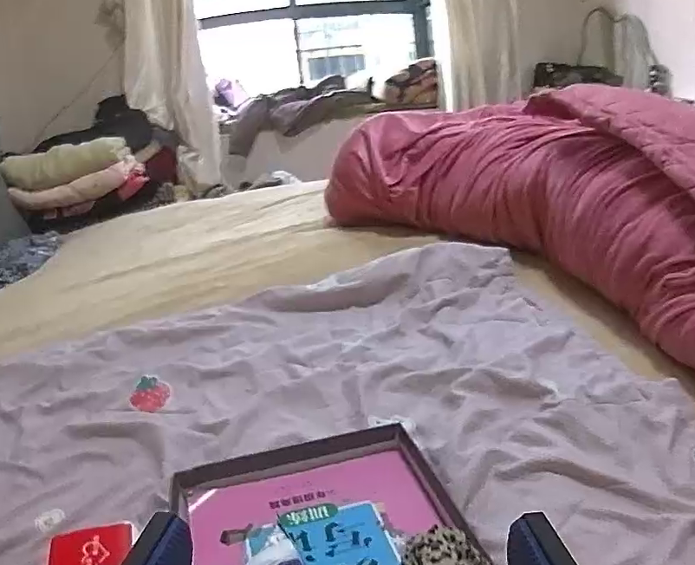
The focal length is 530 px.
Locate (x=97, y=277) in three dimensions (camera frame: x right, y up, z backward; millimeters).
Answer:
(-607, 30, -1209)

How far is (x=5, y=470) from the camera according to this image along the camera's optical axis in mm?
528

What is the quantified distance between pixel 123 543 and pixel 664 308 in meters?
0.628

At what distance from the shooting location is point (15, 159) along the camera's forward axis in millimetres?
1797

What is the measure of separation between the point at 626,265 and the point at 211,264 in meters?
0.840

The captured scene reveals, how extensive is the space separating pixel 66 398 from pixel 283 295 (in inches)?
14.55

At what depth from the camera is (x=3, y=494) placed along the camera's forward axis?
19.16 inches

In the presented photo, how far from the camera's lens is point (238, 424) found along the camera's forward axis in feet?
1.845

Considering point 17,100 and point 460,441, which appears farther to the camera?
point 17,100

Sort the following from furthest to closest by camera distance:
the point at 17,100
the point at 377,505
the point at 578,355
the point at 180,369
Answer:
the point at 17,100, the point at 180,369, the point at 578,355, the point at 377,505

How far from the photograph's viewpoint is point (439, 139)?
117.7 centimetres

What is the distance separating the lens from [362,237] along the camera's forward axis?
1229 millimetres

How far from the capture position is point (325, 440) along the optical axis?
0.487 metres

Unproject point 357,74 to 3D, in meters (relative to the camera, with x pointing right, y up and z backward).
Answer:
(0.062, 1.410, -3.425)

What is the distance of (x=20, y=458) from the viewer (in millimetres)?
547

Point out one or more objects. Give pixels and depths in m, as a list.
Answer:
- shallow box (407, 444): 0.483 m

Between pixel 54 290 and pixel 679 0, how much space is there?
305.7 centimetres

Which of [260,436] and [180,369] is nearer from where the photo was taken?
[260,436]
